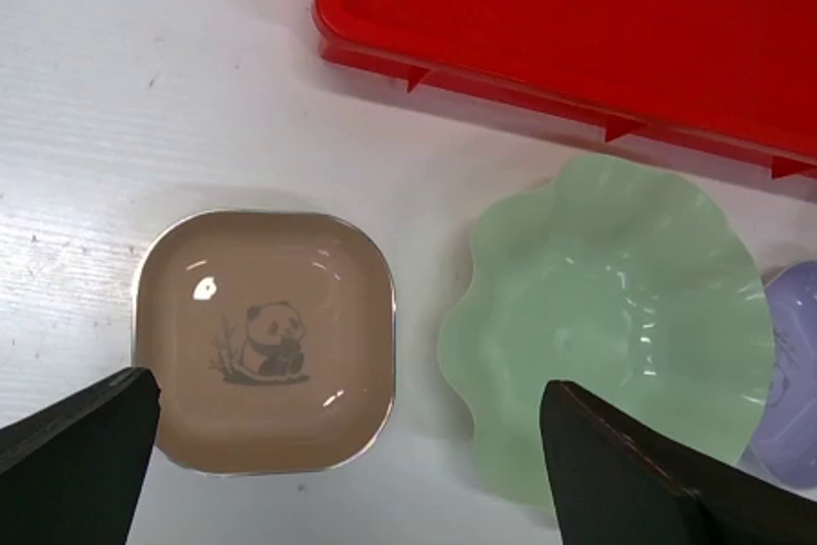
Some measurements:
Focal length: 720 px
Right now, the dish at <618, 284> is 39 cm from the gripper tips.
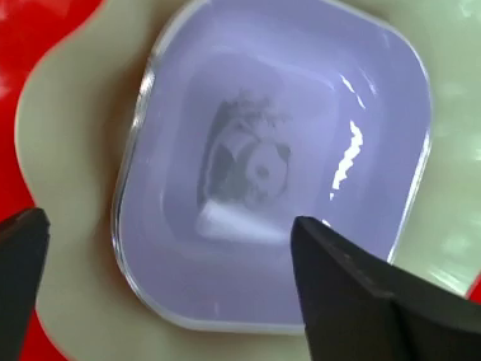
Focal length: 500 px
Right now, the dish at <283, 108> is 11 cm from the gripper tips.
